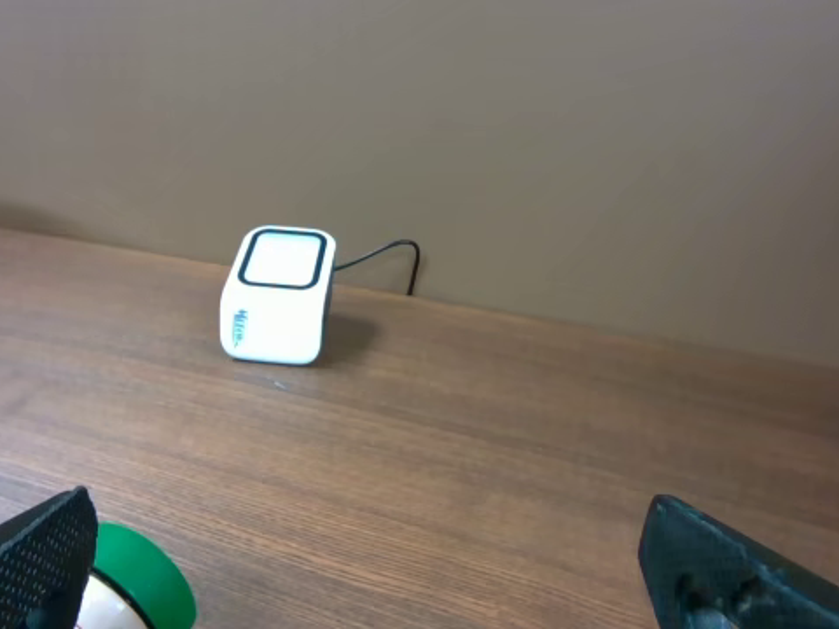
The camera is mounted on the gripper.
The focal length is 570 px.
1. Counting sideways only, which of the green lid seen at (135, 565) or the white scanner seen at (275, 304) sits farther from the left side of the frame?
The white scanner.
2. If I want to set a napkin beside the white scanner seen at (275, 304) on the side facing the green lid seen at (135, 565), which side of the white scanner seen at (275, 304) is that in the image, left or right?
Left.
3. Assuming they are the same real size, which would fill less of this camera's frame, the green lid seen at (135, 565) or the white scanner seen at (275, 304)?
The white scanner.
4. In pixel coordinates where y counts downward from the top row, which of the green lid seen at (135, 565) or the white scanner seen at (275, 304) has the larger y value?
The green lid.
